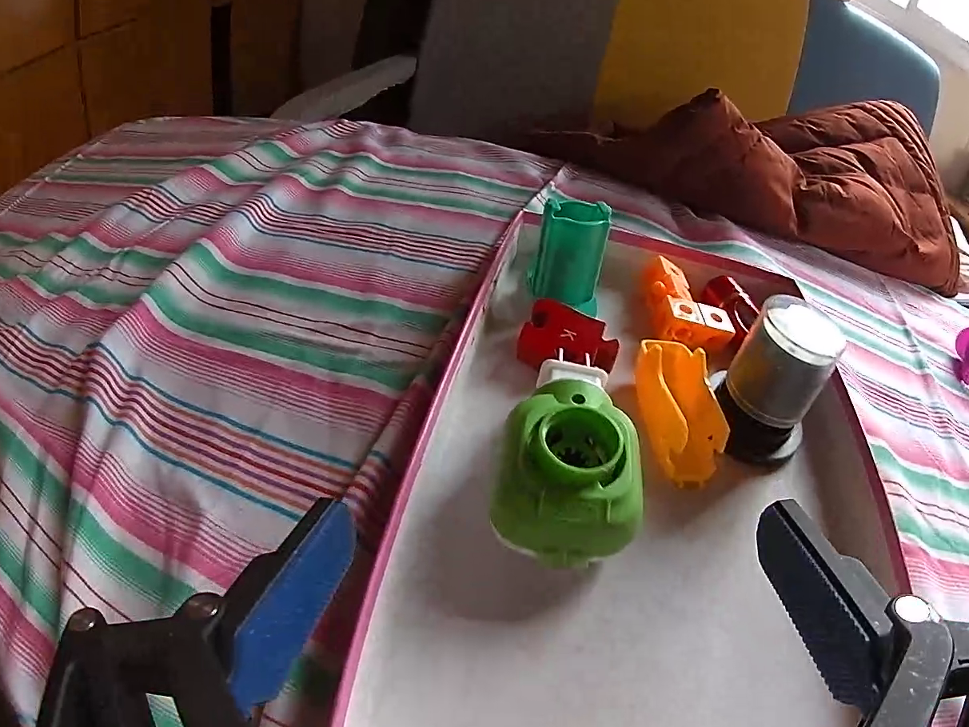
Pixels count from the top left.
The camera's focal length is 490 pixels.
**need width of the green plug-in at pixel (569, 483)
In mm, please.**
approximately 47 millimeters

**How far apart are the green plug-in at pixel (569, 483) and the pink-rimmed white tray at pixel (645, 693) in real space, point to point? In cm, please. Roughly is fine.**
approximately 8 centimeters

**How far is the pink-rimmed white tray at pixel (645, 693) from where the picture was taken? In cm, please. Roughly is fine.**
approximately 13 centimeters

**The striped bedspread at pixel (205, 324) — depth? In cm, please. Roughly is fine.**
approximately 22 centimeters

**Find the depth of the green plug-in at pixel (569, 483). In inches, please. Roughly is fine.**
approximately 6 inches

